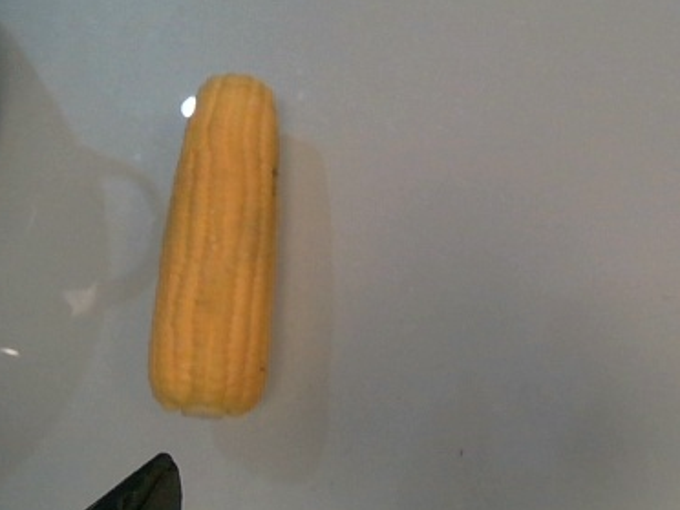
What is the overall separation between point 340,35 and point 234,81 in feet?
0.248

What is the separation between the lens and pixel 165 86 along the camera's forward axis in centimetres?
40.9

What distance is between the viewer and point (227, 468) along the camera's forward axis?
13.27 inches

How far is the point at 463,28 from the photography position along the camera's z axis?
38.7 centimetres

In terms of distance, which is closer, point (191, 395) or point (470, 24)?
point (191, 395)

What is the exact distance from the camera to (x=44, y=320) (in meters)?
0.381

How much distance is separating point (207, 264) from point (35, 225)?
0.136 metres

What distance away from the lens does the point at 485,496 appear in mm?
311

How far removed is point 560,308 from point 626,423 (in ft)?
0.198

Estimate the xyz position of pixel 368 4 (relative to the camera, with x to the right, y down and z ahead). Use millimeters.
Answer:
(16, -133, 402)

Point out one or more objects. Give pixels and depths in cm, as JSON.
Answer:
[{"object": "corn", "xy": [216, 245], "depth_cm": 31.5}]

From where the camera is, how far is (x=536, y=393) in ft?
1.052

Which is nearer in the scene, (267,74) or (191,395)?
(191,395)

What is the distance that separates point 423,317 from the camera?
0.342m

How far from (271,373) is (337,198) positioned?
0.303ft

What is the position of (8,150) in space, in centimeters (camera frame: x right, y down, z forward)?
(-17.7, -5.5, 41.8)

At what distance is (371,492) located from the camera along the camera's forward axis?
321 mm
